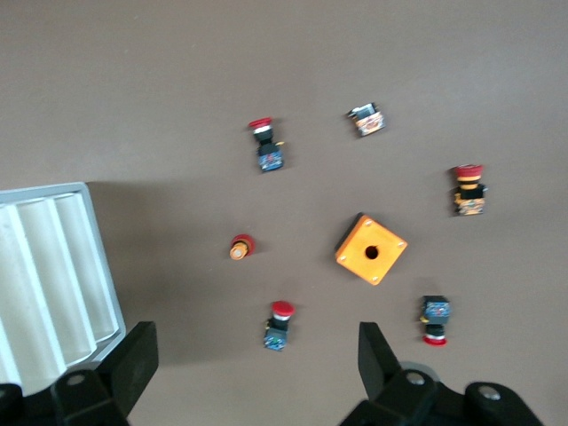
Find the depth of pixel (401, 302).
Roughly 577 millimetres

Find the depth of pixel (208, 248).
Roughly 579 millimetres

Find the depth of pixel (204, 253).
Roughly 581 millimetres

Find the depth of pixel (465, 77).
Roughly 508 millimetres

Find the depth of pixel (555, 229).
Roughly 541 millimetres

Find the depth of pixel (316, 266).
Roughly 574 millimetres

